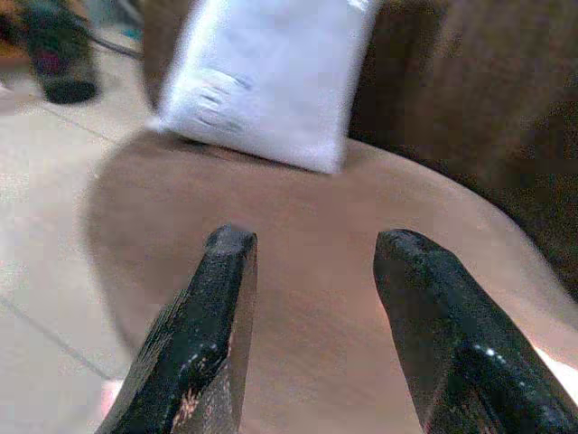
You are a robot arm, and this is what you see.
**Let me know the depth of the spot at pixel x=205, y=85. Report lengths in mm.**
The camera is separated from the spot at pixel x=205, y=85 by 460mm.

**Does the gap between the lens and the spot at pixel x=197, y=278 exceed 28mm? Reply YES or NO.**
YES

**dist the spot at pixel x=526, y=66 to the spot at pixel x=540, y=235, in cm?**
Measured in 3D, the distance from the spot at pixel x=526, y=66 to the spot at pixel x=540, y=235 is 23.8cm.

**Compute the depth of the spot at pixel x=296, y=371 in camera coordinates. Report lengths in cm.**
From the lens, the spot at pixel x=296, y=371 is about 31.0cm away.

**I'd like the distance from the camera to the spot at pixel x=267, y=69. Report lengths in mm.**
The spot at pixel x=267, y=69 sits 445mm from the camera.

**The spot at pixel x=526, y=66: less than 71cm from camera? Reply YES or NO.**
YES

